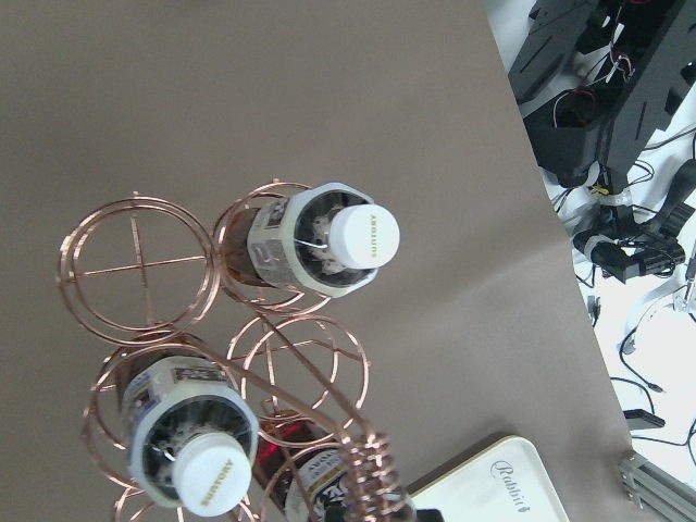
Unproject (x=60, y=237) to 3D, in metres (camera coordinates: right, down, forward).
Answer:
(-0.287, -0.026, 0.503)

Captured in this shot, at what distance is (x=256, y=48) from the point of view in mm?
524

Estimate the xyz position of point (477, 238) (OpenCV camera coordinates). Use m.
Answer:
(0.151, -0.030, 0.589)

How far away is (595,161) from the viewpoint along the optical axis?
23.50 inches

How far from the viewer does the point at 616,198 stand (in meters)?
0.694

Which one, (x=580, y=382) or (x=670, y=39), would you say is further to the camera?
(x=580, y=382)

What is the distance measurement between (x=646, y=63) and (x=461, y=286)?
1.032ft

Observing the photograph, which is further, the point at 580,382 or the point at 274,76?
the point at 580,382

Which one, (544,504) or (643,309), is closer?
(544,504)

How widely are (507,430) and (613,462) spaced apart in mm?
162

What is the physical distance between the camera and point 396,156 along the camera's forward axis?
0.563m

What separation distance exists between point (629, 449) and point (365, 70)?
579 mm

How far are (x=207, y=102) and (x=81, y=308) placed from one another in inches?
9.68

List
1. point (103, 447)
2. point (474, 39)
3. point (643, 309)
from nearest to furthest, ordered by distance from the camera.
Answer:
point (103, 447), point (474, 39), point (643, 309)

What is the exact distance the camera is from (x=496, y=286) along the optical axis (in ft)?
1.966

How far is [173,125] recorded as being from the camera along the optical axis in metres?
0.515

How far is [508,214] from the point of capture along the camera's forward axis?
59.4 cm

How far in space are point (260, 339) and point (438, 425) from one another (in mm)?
237

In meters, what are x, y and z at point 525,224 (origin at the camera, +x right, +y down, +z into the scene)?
(0.210, -0.047, 0.599)

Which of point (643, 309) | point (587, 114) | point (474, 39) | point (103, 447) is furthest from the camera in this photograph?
point (643, 309)

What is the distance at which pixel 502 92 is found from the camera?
579 millimetres

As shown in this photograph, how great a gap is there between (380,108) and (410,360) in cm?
28.7

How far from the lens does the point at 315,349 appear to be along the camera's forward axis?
0.565 metres
